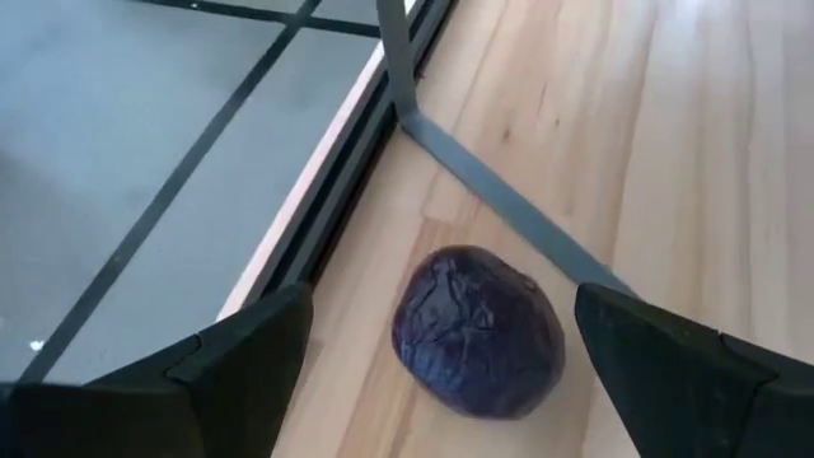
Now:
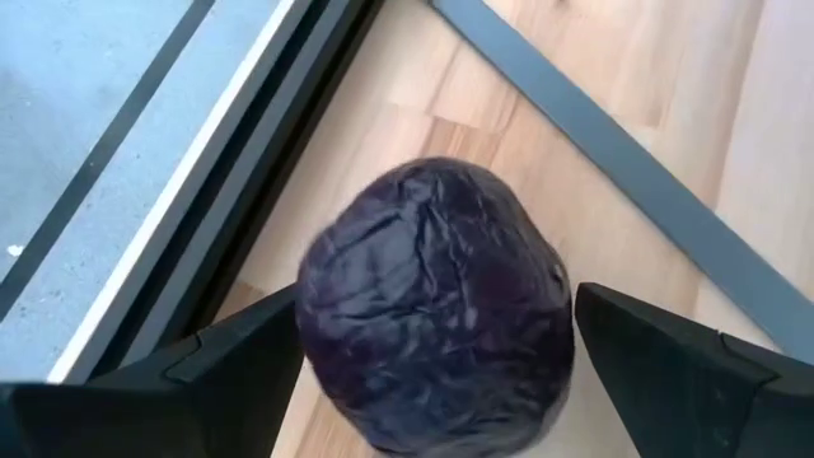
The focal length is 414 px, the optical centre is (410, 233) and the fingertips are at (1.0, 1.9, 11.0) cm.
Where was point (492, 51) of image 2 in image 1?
[461, 172]
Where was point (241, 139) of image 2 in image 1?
[301, 235]
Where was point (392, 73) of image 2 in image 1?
[396, 189]
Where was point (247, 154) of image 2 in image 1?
[306, 245]
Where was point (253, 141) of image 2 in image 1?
[310, 236]
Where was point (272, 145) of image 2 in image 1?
[321, 239]
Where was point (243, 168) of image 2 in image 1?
[303, 255]
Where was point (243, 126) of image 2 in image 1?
[303, 226]
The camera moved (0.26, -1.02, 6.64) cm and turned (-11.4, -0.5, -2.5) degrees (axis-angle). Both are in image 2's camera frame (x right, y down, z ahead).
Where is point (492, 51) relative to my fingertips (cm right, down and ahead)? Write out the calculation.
Match in image 1: (461, 172)
Lens distortion: small
With the camera's turn undone = (461, 172) rotated by (11.4, 0.5, 2.5) degrees = (472, 87)
Shift in y = 87 − 51 = 36 px
Pixels from centre = 87 − 233 = -146 px
Depth = (focal length × move down − pixels from centre × move ahead) ÷ shift = (414 × (-1.02) − (-146) × 6.64) ÷ 36 = (-422.28 − (-969.44)) ÷ 36 = 547.16 ÷ 36 = 15.2 cm
Right of the camera = (x − centre x) × depth ÷ focal length = (492 − 410) × 15.2 ÷ 414 = 3.0 cm
Down from the camera = (y − centre y) × depth ÷ focal length = (51 − 233) × 15.2 ÷ 414 = -6.7 cm
Offset = (right, down, depth) − fingertips = (3.0, -6.7, 15.2) − (1.0, 1.9, 11.0) = (2.0, -8.6, 4.2) cm
Between the fingers? no
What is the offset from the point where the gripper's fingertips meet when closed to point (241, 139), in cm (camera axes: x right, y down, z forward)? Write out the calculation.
Match in image 1: (301, 235)
Lens distortion: small
With the camera's turn undone = (301, 235) rotated by (11.4, 0.5, 2.5) degrees = (305, 147)
Shift in x = 305 − 241 = 64 px
Pixels from centre = 305 − 410 = -105 px
Depth = (focal length × move right − pixels from centre × move ahead) ÷ shift = (414 × 0.26 − (-105) × 6.64) ÷ 64 = (107.64 − (-697.2)) ÷ 64 = 804.84 ÷ 64 = 12.6 cm
Right of the camera = (x − centre x) × depth ÷ focal length = (241 − 410) × 12.6 ÷ 414 = -5.1 cm
Down from the camera = (y − centre y) × depth ÷ focal length = (139 − 233) × 12.6 ÷ 414 = -2.9 cm
Offset = (right, down, depth) − fingertips = (-5.1, -2.9, 12.6) − (1.0, 1.9, 11.0) = (-6.1, -4.8, 1.6) cm
Between the fingers? no
